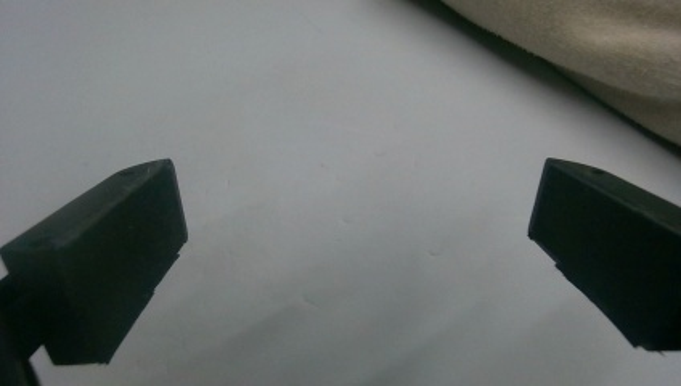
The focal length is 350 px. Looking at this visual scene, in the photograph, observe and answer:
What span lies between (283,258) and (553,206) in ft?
0.28

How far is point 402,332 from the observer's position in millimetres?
113

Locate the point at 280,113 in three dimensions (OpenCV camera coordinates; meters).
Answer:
(-0.030, -0.040, 0.173)

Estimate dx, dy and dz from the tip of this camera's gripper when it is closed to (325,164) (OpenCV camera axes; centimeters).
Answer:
(-1.2, -0.8, 4.6)

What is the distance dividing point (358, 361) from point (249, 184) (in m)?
0.08

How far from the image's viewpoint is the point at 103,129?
165mm

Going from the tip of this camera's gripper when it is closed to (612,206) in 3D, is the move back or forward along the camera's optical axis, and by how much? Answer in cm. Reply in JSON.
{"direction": "back", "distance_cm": 4.1}

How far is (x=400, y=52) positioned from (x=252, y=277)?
0.16 meters

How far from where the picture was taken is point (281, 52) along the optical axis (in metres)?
0.21

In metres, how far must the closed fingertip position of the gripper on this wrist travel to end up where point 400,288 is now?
0.04

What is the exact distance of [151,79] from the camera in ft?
0.62

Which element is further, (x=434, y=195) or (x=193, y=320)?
(x=434, y=195)

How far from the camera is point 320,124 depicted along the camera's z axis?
0.17m

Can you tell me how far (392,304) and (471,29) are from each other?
19.9 centimetres

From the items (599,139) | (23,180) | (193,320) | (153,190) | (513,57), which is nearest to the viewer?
(153,190)

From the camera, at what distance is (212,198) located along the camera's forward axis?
142mm

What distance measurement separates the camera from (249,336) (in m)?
0.11

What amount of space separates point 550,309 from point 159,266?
122mm

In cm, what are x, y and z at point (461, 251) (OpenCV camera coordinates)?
(4.6, 2.2, 13.2)

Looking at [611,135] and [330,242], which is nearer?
[330,242]

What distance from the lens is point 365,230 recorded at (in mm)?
134

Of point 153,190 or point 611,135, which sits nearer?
point 153,190

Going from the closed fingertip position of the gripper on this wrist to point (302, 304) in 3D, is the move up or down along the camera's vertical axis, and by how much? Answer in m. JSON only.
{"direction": "down", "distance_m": 0.042}

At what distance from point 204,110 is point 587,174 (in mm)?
163

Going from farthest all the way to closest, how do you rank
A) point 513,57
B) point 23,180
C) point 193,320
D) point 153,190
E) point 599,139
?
1. point 513,57
2. point 599,139
3. point 23,180
4. point 193,320
5. point 153,190

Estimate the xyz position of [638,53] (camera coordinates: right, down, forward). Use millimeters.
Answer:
(137, -64, 159)

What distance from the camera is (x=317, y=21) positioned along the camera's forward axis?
0.751 ft
